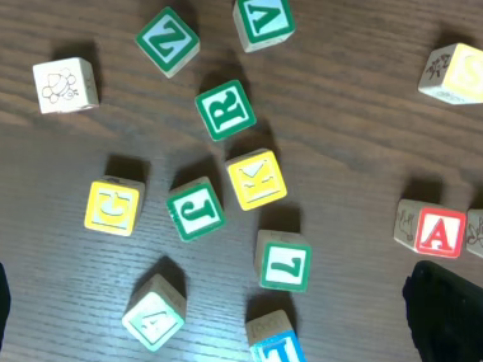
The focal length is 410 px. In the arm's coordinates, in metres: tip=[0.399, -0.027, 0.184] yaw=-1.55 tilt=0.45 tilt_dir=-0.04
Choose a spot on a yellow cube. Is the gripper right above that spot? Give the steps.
Yellow cube: pixel (253, 169)
Spot straight below the gripper: (194, 192)
Gap right in the picture ≈ 0.036 m
Gap up in the picture ≈ 0.015 m
Picture right, in the arm's axes = (cos(yaw), sin(yaw)) = (cos(-1.55), sin(-1.55)) = (0.021, -1.000)
Picture up, in the arm's axes = (-sin(yaw), cos(yaw)) = (1.000, 0.021)
Move = gap right * picture right + gap up * picture up = 0.036 * (0.021, -1.000) + 0.015 * (1.000, 0.021) = (0.016, -0.036) m
Goal = tip + move = (0.399, -0.027) + (0.016, -0.036) = (0.415, -0.063) m
Distance to move = sqrt(0.016^2 + (-0.036)^2) = 0.039 m
Lined up (within 0.02 m)? 0.039 >= 0.02, so no
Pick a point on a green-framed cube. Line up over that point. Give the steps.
Green-framed cube: pixel (168, 42)
Spot straight below the gripper: (194, 192)
Gap right in the picture ≈ -0.017 m
Gap up in the picture ≈ 0.092 m
Picture right, in the arm's axes = (cos(yaw), sin(yaw)) = (cos(-1.55), sin(-1.55)) = (0.021, -1.000)
Picture up, in the arm's axes = (-sin(yaw), cos(yaw)) = (1.000, 0.021)
Move = gap right * picture right + gap up * picture up = -0.017 * (0.021, -1.000) + 0.092 * (1.000, 0.021) = (0.092, 0.019) m
Goal = tip + move = (0.399, -0.027) + (0.092, 0.019) = (0.491, -0.008) m
Distance to move = sqrt(0.092^2 + 0.019^2) = 0.094 m
Lined up to begin with (within 0.02 m)? 0.094 >= 0.02, so no
